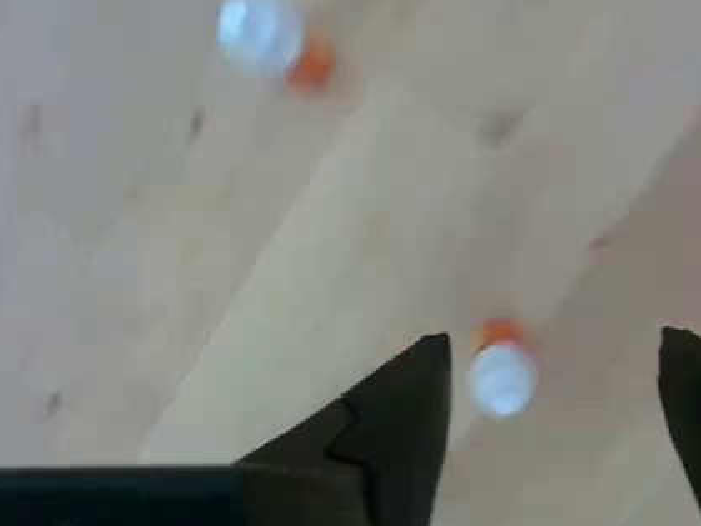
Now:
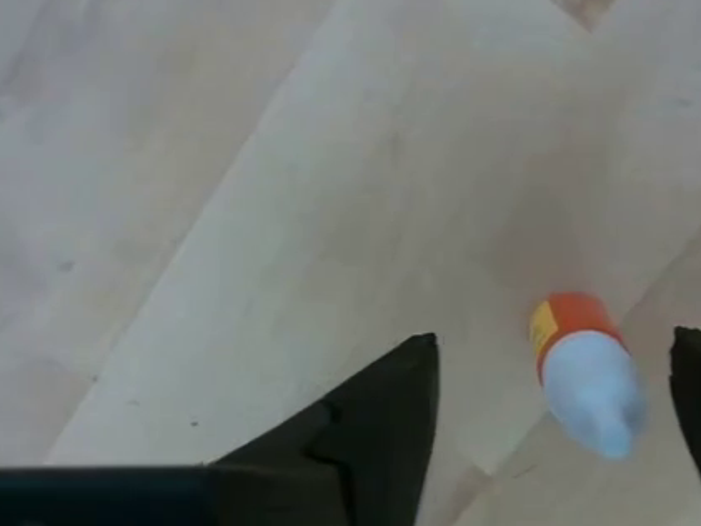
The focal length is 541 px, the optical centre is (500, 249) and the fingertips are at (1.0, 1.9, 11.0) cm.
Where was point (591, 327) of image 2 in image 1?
[503, 341]
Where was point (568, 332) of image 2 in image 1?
[488, 345]
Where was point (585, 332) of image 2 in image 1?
[497, 345]
